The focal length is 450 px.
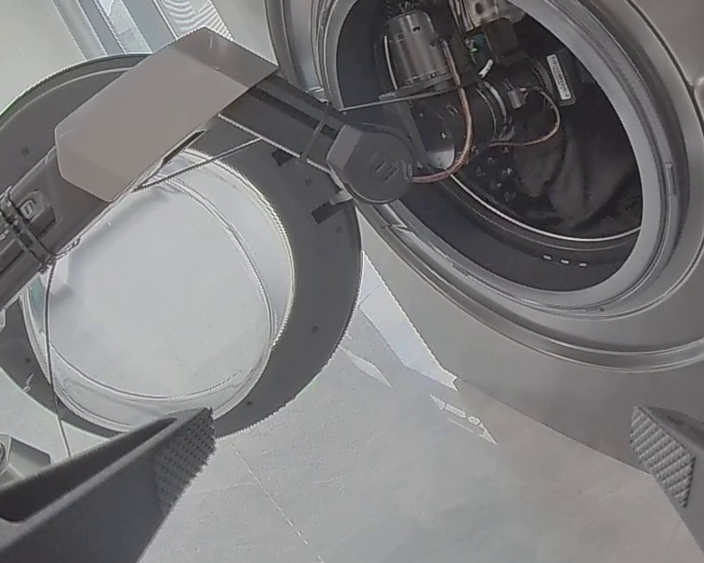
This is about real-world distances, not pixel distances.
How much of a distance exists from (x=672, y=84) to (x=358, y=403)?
775mm

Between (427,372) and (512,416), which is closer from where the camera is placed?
(512,416)

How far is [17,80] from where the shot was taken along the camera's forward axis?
283.7cm

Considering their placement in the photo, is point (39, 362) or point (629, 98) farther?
point (39, 362)

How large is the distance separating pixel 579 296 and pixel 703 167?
17.9 cm

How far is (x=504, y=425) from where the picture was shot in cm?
65.2

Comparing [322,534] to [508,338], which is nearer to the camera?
[508,338]

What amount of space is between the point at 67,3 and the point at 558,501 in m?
4.267

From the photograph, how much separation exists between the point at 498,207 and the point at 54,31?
4.062 metres

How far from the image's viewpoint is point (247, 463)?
88.5 centimetres

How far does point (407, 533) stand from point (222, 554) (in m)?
0.349

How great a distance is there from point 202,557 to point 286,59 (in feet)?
2.700

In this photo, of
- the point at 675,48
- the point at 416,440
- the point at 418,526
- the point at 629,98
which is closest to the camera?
the point at 675,48

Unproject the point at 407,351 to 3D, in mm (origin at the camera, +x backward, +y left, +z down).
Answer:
(-883, -106, 137)

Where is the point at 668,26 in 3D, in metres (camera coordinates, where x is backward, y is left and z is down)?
(-0.140, -0.133, -0.104)

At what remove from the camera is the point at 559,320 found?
0.394 meters

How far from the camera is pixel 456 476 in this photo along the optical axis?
0.638 m

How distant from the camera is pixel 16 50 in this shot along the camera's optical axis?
2793 mm

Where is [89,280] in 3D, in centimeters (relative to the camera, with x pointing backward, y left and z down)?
(-44.9, 27.4, 0.7)

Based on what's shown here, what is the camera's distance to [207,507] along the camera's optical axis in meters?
0.850

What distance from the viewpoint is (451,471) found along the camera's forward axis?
64.9 cm

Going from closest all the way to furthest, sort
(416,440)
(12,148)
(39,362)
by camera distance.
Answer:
1. (12,148)
2. (39,362)
3. (416,440)

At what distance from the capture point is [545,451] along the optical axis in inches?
23.07
